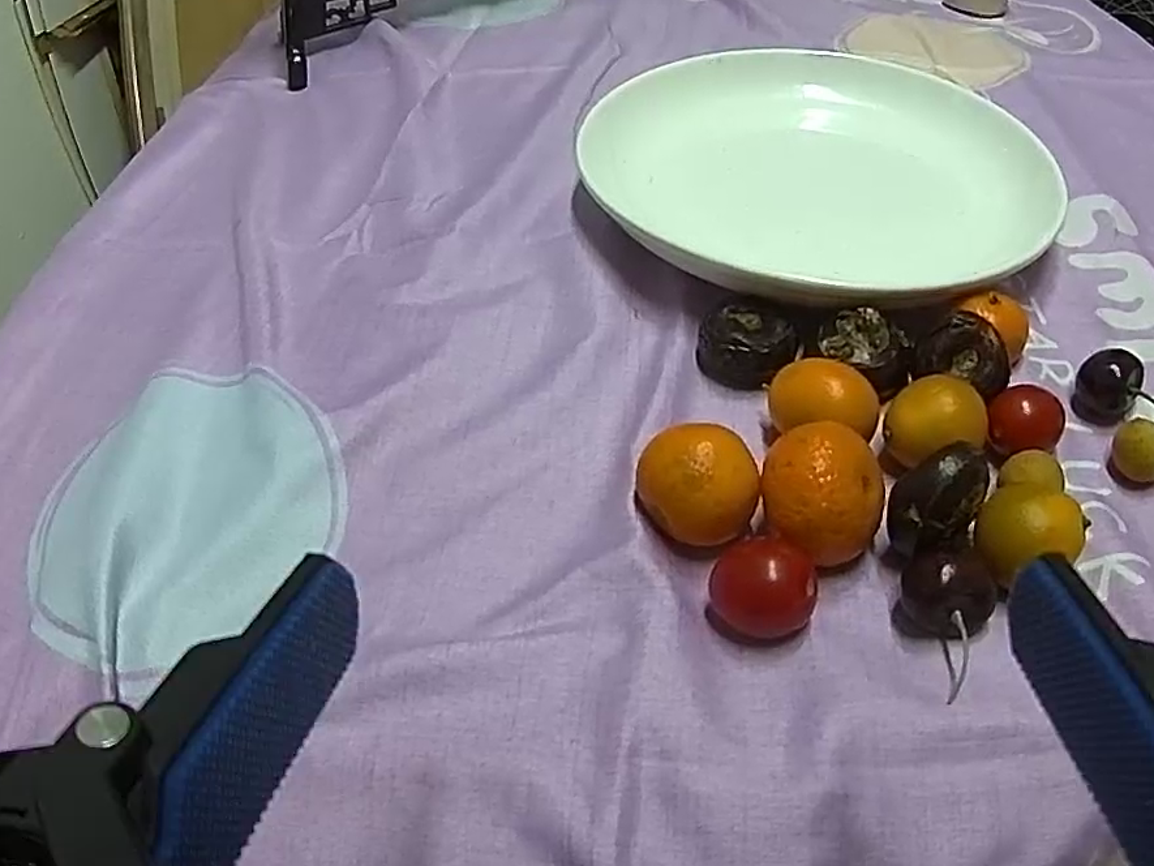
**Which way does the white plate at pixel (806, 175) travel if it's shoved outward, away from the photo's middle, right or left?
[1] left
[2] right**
2

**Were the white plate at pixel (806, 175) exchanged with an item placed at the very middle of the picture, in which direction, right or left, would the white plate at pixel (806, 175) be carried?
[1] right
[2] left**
2

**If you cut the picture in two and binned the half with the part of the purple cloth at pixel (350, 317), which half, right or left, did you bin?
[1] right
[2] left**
2

